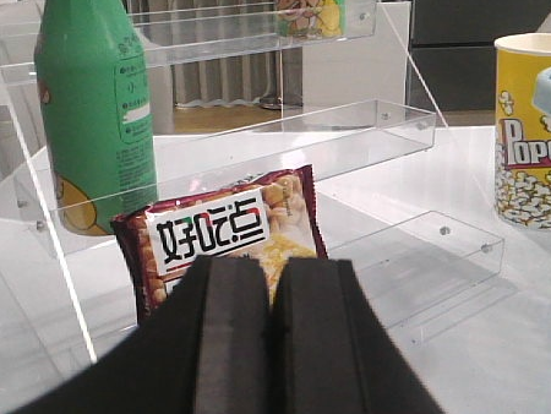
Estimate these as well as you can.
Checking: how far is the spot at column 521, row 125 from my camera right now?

About 564 mm

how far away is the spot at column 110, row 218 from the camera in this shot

About 374 mm

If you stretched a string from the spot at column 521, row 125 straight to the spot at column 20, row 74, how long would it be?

About 435 mm

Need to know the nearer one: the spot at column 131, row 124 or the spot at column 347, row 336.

The spot at column 347, row 336

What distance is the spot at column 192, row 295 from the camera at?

About 99 mm

